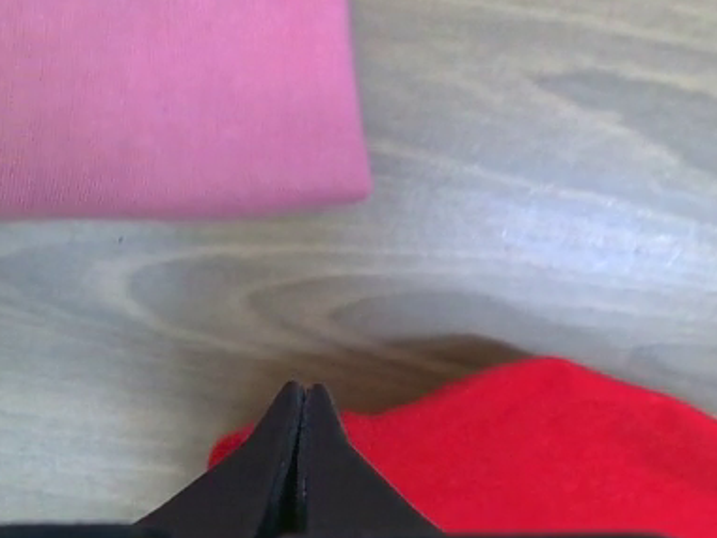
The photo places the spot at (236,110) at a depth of 15.4cm.
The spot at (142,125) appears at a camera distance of 14.4cm.
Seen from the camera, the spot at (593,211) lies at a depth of 22.1cm.
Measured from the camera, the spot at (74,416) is 20.1cm away.
